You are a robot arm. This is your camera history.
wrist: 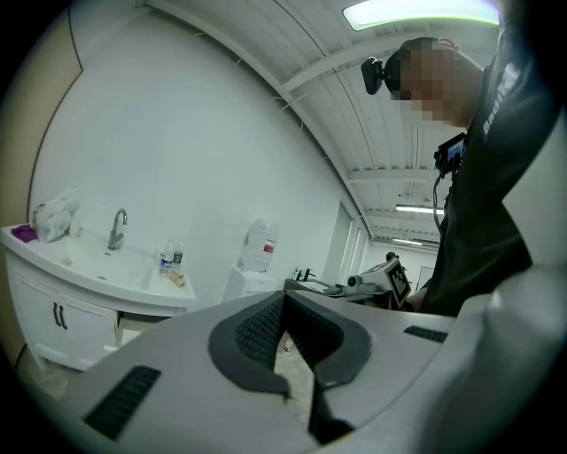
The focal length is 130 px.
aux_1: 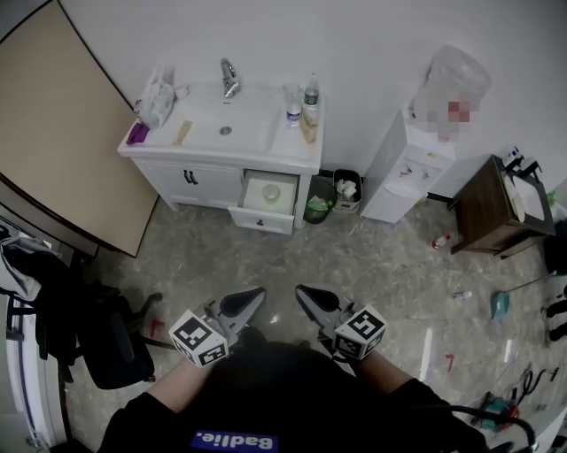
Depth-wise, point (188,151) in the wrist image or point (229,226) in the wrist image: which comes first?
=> point (188,151) in the wrist image
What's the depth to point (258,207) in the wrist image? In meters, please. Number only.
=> 1.30
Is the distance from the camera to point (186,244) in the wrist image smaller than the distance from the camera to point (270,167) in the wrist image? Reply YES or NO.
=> YES.
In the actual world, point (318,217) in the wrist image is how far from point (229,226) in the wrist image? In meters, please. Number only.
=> 1.45
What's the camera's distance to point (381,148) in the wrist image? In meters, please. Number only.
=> 1.62
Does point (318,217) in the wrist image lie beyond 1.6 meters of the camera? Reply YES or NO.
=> YES.
